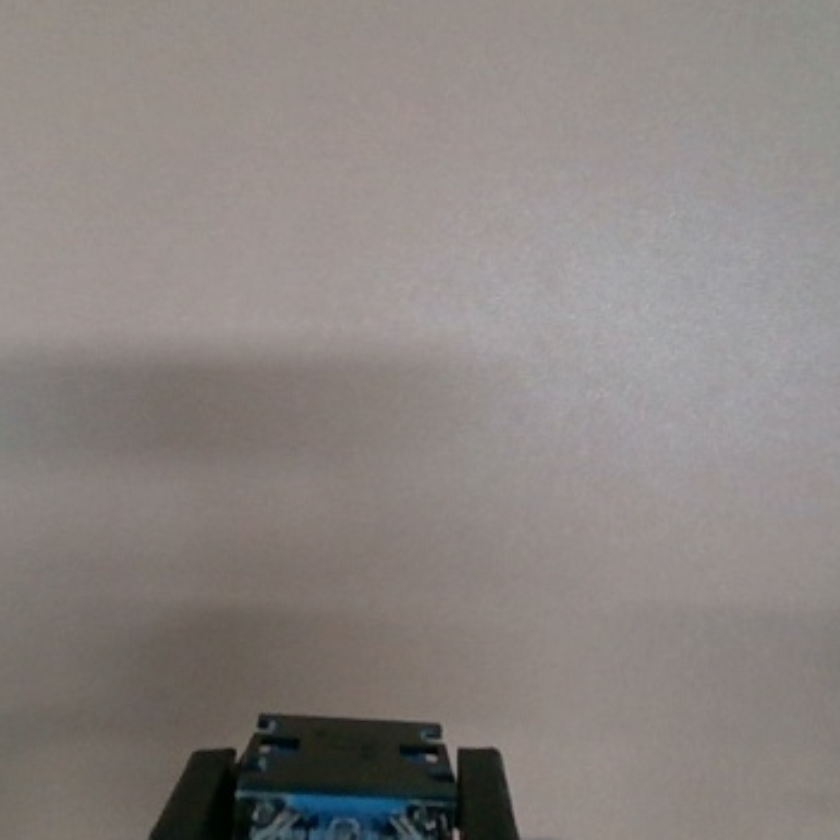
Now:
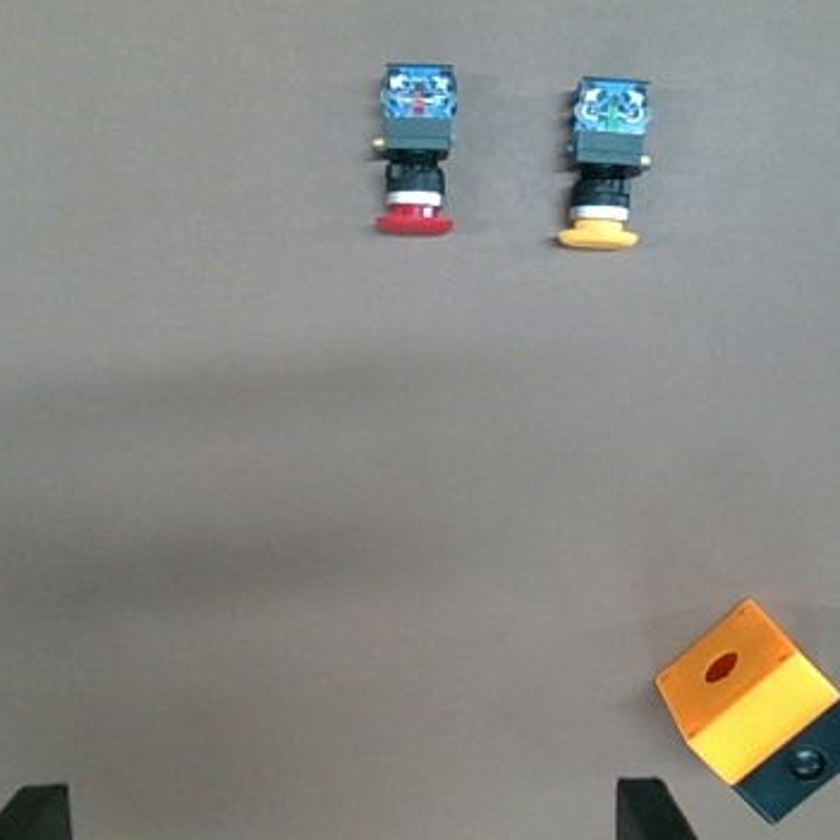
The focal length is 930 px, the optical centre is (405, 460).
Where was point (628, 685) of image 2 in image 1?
out of view
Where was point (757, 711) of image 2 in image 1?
out of view
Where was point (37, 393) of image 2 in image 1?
out of view
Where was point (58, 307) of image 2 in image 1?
[21, 823]
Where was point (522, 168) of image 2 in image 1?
out of view
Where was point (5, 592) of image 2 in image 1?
out of view
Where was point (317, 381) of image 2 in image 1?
out of view
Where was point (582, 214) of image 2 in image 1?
out of view
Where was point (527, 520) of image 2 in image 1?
out of view
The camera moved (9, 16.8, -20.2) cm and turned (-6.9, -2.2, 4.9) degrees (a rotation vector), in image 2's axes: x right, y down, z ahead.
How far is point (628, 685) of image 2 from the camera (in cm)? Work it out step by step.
Same point in image 1: out of view, so can't triangulate
Depth: about 53.2 cm
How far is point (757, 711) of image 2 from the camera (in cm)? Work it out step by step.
Same point in image 1: out of view, so can't triangulate
Depth: about 45.3 cm
